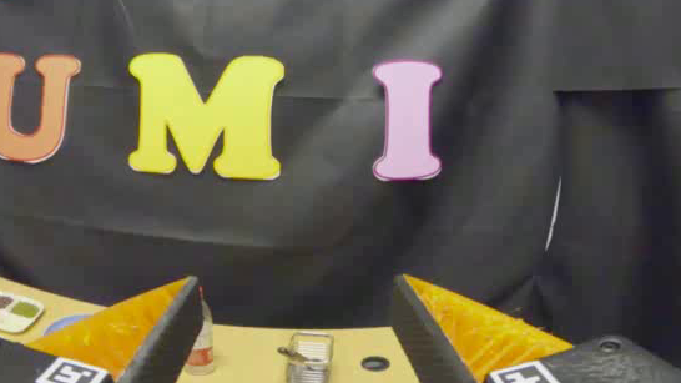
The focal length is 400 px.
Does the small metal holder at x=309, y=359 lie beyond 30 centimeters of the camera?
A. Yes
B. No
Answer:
A
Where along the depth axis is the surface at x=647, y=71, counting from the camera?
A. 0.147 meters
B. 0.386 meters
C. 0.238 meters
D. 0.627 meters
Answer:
D
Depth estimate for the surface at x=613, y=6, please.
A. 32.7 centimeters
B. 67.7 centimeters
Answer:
B
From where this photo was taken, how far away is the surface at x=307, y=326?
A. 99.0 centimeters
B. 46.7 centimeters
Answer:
A
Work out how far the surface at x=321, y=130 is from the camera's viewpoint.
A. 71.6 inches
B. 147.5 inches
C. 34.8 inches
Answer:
C
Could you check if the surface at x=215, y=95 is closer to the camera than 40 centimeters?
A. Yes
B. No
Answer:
B
